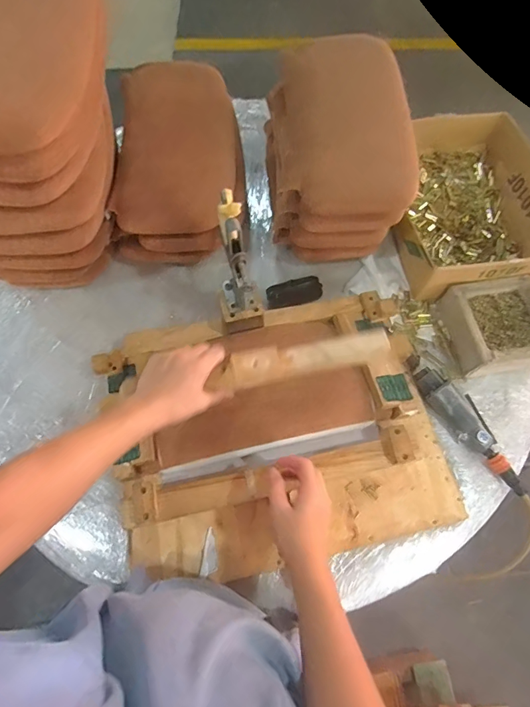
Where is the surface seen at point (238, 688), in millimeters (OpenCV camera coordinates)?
(-21, 263, 320)

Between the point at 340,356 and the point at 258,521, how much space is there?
29.5 centimetres

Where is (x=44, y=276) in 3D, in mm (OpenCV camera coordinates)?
(-413, -144, 759)

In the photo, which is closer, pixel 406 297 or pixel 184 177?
pixel 184 177

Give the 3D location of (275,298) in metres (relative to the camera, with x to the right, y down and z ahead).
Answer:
(0.023, -0.116, 0.851)

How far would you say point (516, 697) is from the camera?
118.2 centimetres

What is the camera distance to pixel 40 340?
781 mm

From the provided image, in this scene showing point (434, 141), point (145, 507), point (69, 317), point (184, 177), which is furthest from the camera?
point (434, 141)

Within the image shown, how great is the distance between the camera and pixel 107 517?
0.670 meters

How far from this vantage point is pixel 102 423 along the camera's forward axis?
1.551 ft

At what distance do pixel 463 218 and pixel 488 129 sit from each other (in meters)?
0.216

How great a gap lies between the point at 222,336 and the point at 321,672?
490 millimetres

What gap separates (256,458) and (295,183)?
463 millimetres

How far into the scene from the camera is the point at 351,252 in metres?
0.828

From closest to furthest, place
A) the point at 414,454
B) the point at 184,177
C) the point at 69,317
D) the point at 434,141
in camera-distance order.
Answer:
the point at 414,454
the point at 184,177
the point at 69,317
the point at 434,141

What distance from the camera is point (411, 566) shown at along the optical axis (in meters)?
0.663

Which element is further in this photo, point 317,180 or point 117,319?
point 117,319

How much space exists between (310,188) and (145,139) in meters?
0.319

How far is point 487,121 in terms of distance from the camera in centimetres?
90.4

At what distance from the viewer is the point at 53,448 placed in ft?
1.428

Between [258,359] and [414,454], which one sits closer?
[258,359]

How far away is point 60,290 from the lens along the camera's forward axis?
2.747 feet

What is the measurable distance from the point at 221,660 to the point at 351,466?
1.269ft
